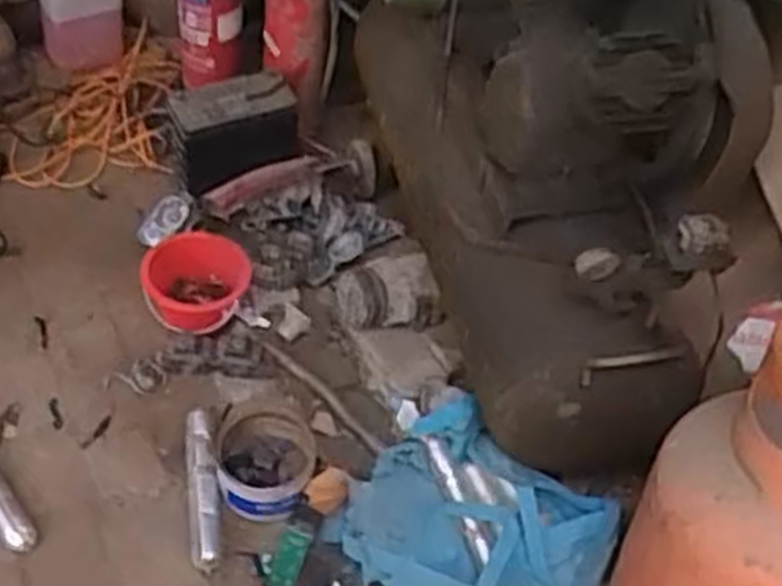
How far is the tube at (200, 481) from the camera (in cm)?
154.1
